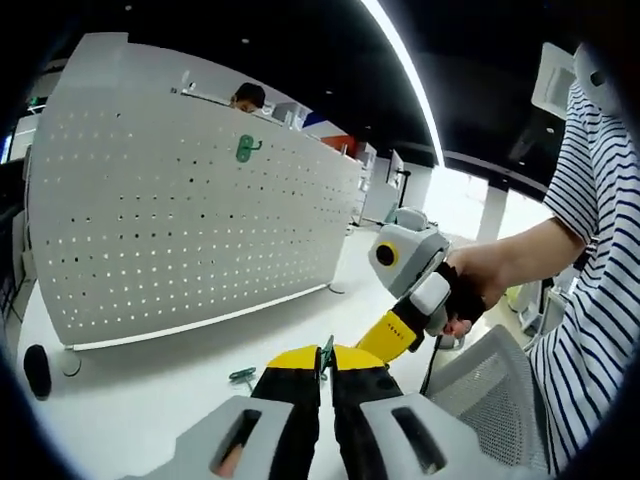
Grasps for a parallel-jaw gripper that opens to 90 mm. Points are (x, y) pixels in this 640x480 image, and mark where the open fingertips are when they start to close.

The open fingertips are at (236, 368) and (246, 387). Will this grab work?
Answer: Yes

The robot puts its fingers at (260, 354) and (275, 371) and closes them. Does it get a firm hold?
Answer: No

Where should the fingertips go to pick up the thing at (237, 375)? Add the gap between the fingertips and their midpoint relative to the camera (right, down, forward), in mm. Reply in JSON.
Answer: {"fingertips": [[237, 367], [249, 387]], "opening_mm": 41, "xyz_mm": [-115, 190, 251]}

